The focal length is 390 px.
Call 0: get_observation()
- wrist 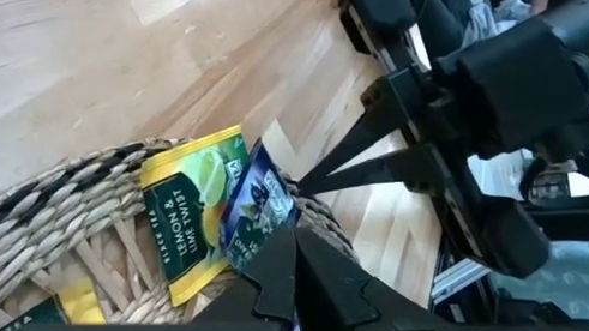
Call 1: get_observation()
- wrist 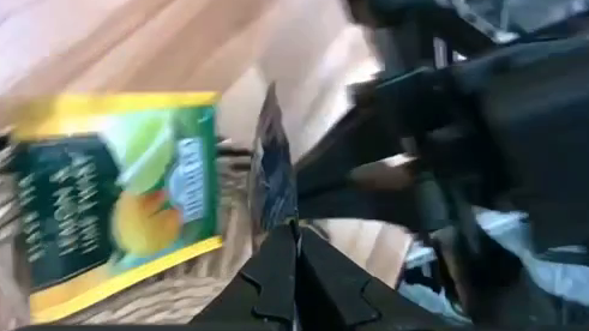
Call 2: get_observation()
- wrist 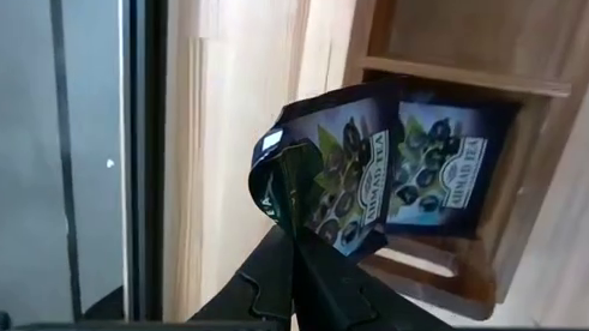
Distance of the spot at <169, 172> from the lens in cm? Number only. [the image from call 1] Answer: 13.8
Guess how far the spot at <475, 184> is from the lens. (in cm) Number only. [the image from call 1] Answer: 15.7
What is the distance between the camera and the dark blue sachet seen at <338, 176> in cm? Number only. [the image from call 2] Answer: 11.5
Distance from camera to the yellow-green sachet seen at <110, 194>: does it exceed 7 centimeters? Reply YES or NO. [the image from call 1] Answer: YES
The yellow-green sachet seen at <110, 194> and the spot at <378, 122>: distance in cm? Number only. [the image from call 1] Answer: 10.4
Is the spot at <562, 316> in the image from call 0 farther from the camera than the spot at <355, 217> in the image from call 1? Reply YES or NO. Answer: YES
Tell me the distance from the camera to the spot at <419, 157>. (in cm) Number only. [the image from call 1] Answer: 16.1
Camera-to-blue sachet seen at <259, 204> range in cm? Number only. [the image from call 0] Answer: 21.2
